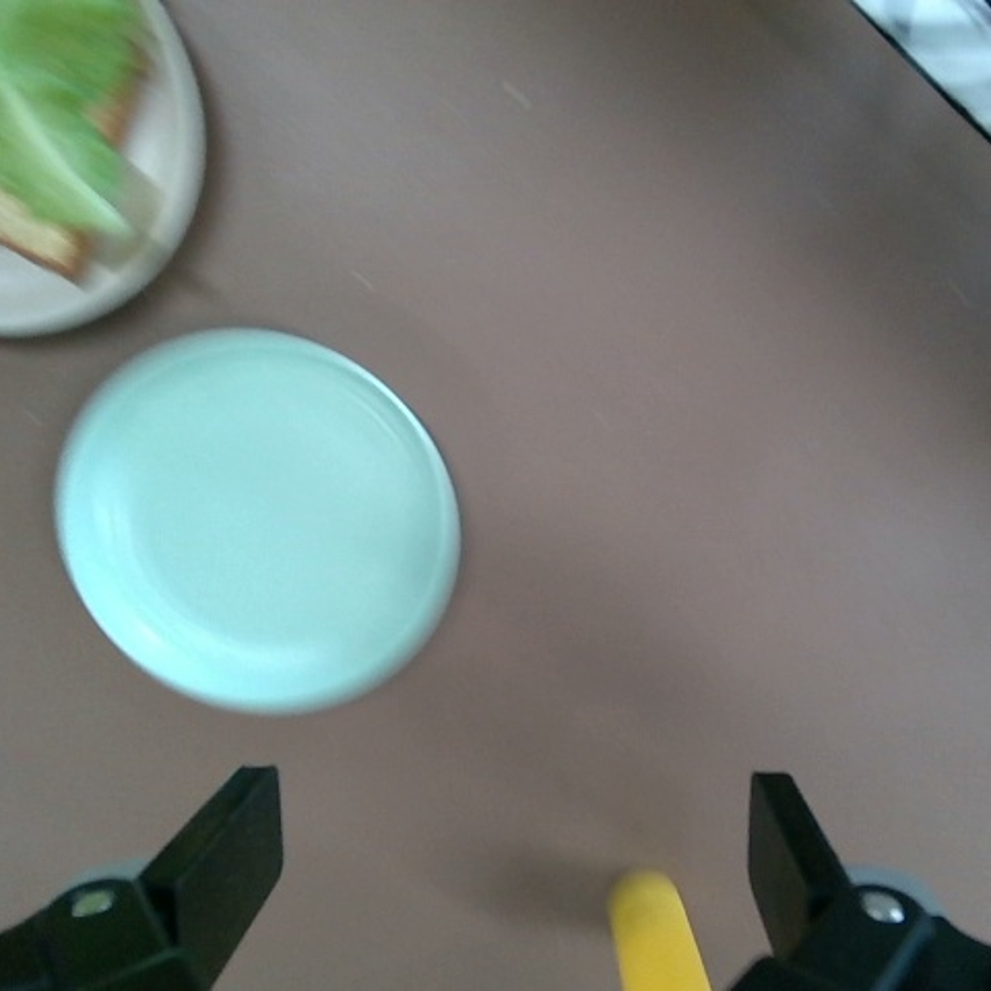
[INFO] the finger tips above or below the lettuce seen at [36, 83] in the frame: Below.
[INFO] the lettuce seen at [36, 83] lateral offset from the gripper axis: Left: 0.23 metres.
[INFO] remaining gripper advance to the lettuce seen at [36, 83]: 0.22 metres.
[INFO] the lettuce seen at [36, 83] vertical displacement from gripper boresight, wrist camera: Up: 0.22 metres.
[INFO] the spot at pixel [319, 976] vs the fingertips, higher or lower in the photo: Lower.
